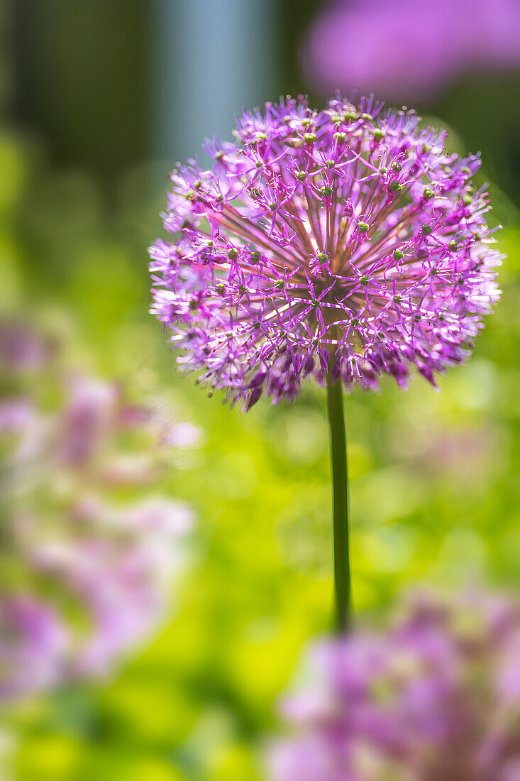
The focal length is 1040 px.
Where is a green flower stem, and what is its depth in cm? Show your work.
Pixel: (339, 501)
Edges: (330, 370), (343, 630)
Apparent size = sqrt((343 - 330)**2 + (630 - 370)**2) = 260 px
Physical size ~ 7.3 cm
Depth = focal length * physical size / apparent size = 1040 * 7.3 / 260 = 29.2 cm
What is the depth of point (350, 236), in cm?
31.9
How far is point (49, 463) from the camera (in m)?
0.405
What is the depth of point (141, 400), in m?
0.415
